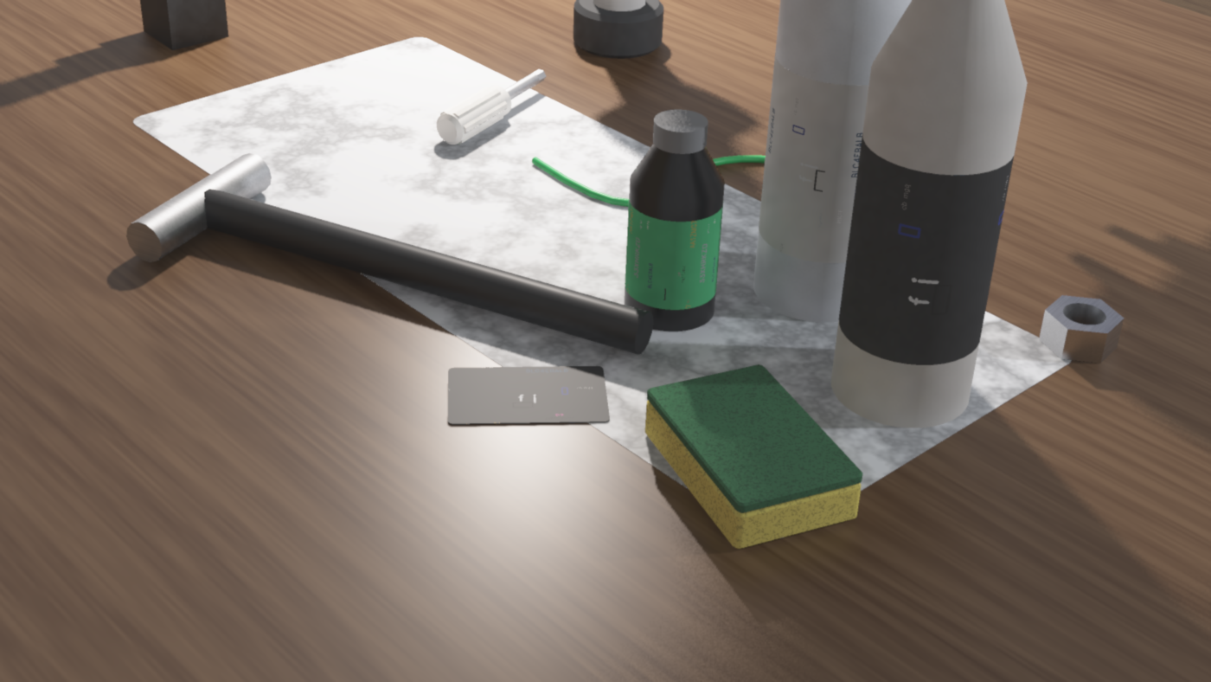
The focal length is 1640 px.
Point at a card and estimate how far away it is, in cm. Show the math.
Pixel: (527, 395)
Endpoints: (448, 396), (605, 394)
Size in pixels = sqrt((605 - 448)^2 + (396 - 394)^2) = 157 px
Actual size ≈ 8.5 cm
Depth = focal length * actual size / size in pixels = 1640 * 8.5 / 157 = 88.8 cm
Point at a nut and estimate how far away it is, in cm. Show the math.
Pixel: (1081, 329)
Endpoints: (1043, 321), (1119, 336)
Size in pixels = sqrt((1119 - 1043)^2 + (336 - 321)^2) = 77 px
Actual size ≈ 4.3 cm
Depth = focal length * actual size / size in pixels = 1640 * 4.3 / 77 = 91.6 cm
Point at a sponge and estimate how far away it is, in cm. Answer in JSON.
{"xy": [752, 455], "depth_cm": 80.0}
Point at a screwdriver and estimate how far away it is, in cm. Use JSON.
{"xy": [482, 110], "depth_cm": 115.5}
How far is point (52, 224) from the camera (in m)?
1.033
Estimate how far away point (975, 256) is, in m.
0.825
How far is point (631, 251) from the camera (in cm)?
93.8
